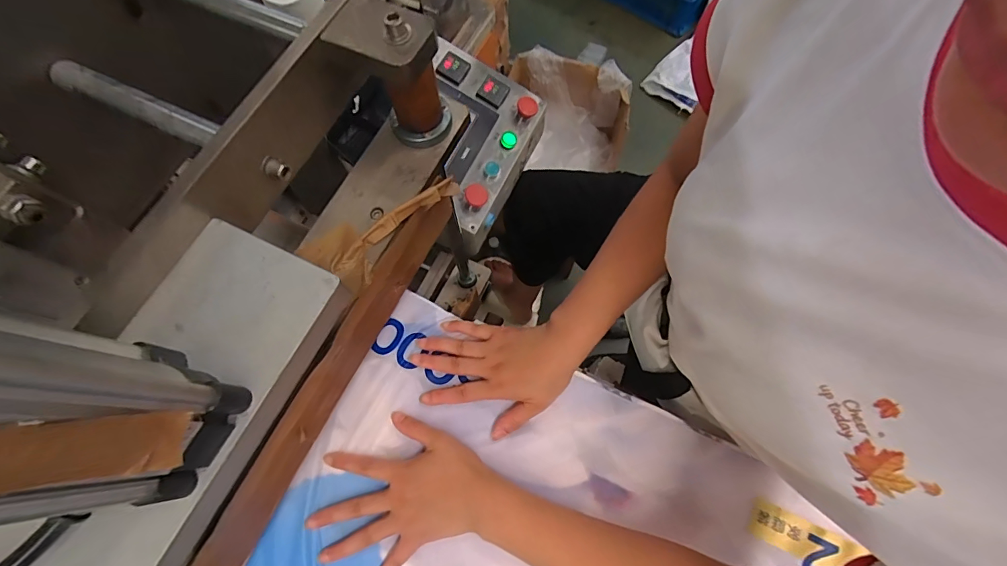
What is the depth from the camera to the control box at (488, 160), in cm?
79.5
